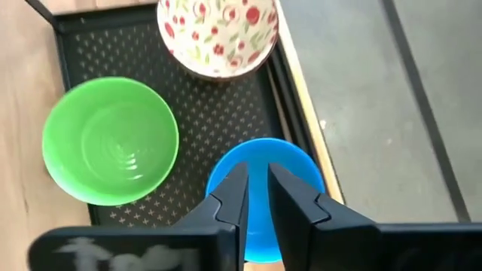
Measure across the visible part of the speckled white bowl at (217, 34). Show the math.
Real size ≈ 11.0 cm
Opposite edges: (163, 39), (276, 39)
Size in pixels = 276 - 163 = 113 px
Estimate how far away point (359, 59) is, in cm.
130.1
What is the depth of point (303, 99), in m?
0.310
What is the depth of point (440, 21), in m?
1.432
